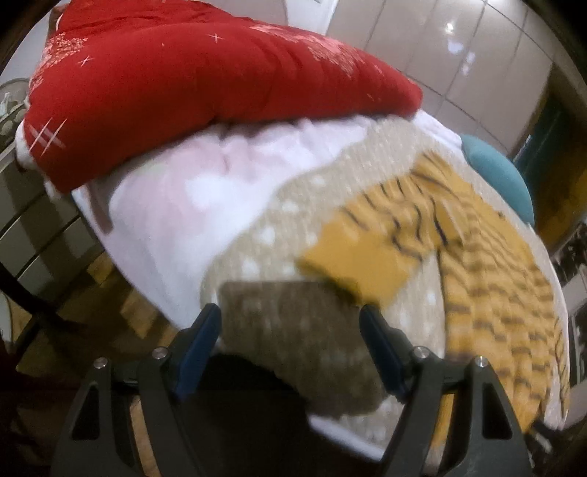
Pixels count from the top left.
Give the depth of pixel x=162, y=169 relative to the camera. (in inches) 6.9 in
Give the depth of pixel x=358, y=433 relative to the camera. (in inches) 5.0 in
Give the depth of pixel x=291, y=166 relative to the camera. (in inches) 9.7 in
Give the depth of pixel x=219, y=127 relative to the camera. (in inches) 9.9 in
Give the depth of pixel x=332, y=137 relative to the camera. (in inches) 12.9 in
Give the depth of pixel x=252, y=146 relative to the camera. (in inches) 10.4 in
depth of pixel x=176, y=164
(in inches) 7.0 in
Pixel x=358, y=433 is how far from pixel x=162, y=169? (in inches) 11.3 in
